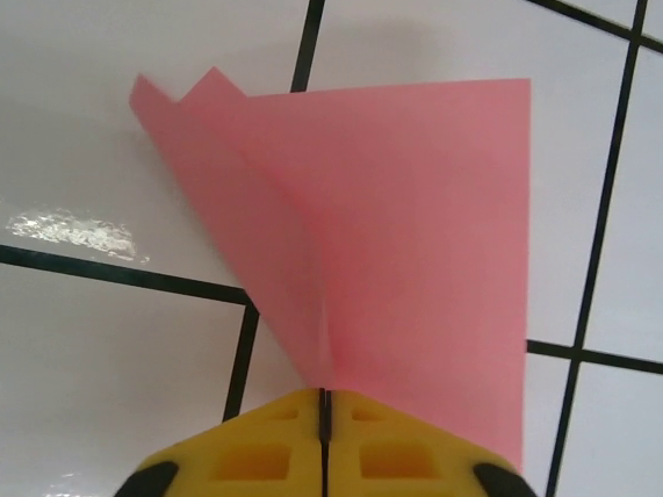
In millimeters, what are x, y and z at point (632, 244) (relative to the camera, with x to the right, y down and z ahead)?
(95, -1, 146)

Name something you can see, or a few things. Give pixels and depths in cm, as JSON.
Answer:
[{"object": "paper plane", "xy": [391, 231], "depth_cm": 12.2}]

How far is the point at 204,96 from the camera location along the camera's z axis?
0.110 metres

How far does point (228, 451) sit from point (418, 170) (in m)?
0.085

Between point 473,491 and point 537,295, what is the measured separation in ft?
0.302

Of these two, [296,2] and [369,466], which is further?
[296,2]

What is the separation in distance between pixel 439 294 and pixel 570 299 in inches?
1.79

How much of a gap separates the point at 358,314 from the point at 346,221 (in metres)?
0.024

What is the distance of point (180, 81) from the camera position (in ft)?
0.355

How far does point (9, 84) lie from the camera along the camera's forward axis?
3.87 inches

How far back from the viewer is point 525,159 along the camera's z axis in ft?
0.440

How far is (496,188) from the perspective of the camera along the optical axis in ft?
0.431

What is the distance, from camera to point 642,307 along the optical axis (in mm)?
148

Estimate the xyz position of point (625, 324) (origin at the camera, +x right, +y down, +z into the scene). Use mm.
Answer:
(93, 24, 146)

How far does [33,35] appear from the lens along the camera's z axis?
3.91 inches

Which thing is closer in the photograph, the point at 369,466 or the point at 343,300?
the point at 369,466

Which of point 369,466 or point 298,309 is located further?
point 298,309

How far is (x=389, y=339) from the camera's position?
0.121 meters
